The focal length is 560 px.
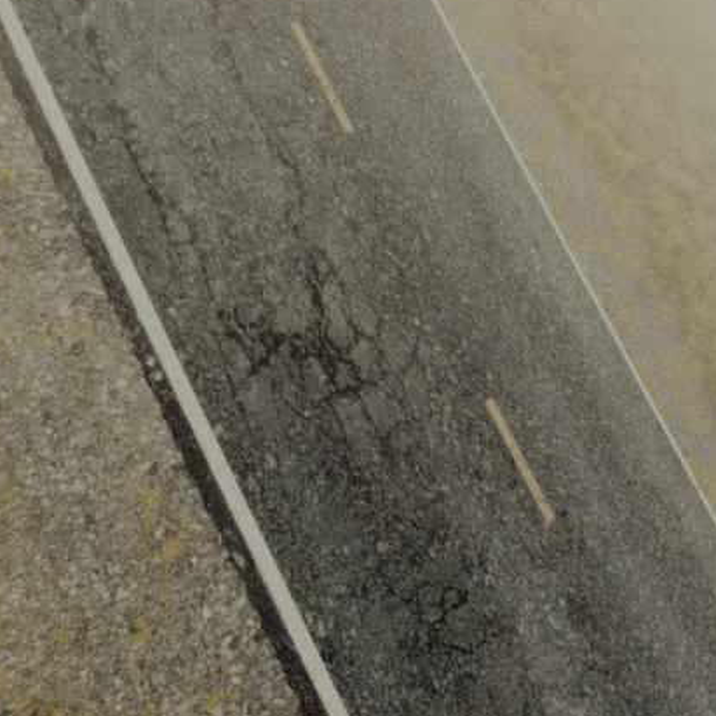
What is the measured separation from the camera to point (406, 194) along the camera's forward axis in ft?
25.5

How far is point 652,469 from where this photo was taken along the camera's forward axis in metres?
9.38

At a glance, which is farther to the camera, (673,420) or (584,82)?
(584,82)

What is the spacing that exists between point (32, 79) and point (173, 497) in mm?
4497

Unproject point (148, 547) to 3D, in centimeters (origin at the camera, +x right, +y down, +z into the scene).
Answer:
(-193, 171, 514)

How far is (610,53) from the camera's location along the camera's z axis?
12.8 m

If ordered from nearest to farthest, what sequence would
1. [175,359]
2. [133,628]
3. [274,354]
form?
[133,628]
[175,359]
[274,354]

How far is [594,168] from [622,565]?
7433 mm

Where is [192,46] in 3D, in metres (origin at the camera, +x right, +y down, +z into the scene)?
(-2.04, -3.84, 6.39)

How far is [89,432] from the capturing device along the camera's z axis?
5.06 m

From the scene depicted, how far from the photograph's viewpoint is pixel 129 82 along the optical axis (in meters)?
5.85

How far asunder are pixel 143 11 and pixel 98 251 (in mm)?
3169

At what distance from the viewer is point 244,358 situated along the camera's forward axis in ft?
19.3

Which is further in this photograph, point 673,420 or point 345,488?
point 673,420

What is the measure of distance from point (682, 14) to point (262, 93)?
52.1 feet

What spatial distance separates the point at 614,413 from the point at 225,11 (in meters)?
8.20

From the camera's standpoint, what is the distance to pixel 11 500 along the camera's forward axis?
4498 millimetres

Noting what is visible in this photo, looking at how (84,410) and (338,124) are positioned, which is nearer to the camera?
(84,410)

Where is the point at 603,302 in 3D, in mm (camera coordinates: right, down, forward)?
(4350, -1051, 10281)

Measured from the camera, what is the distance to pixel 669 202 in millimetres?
12535

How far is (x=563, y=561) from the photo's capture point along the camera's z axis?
7652 mm

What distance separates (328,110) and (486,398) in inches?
175

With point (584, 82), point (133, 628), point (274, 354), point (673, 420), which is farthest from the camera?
point (584, 82)
